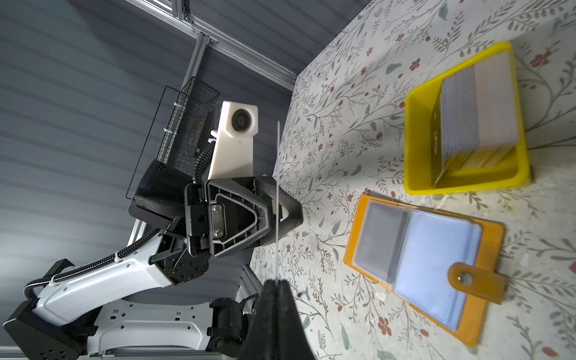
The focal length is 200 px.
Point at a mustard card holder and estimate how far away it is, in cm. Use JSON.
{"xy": [358, 224], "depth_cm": 30.8}
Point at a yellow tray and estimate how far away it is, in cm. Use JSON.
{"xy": [417, 140], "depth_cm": 24.7}
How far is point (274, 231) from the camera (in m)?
0.176
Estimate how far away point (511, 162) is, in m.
0.186
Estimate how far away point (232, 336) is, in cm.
39.7
